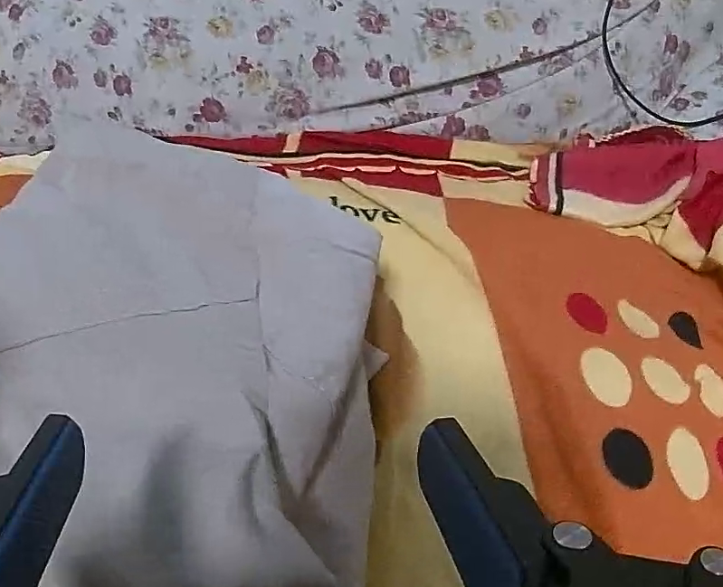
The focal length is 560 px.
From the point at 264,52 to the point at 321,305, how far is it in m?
0.323

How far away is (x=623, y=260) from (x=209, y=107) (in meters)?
0.377

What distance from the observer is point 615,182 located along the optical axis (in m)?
0.431

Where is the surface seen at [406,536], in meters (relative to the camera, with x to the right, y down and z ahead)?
(0.023, 0.103, 0.221)

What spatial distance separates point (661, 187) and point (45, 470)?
462mm

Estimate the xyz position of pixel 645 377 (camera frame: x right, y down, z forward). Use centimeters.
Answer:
(16.2, 4.7, 28.2)

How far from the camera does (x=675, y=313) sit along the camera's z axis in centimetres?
32.9

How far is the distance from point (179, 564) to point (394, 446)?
135 millimetres

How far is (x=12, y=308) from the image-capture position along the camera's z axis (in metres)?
0.235

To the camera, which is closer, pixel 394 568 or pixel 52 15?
pixel 394 568

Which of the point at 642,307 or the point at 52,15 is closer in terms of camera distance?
the point at 642,307

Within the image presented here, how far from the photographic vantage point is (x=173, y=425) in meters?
0.176

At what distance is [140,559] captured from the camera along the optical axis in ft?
0.432

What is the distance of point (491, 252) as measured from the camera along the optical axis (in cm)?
36.4

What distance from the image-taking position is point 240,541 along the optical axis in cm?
13.7

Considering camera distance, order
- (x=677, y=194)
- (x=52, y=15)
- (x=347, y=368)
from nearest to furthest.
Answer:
(x=347, y=368) < (x=677, y=194) < (x=52, y=15)

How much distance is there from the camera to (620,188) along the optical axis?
1.403ft
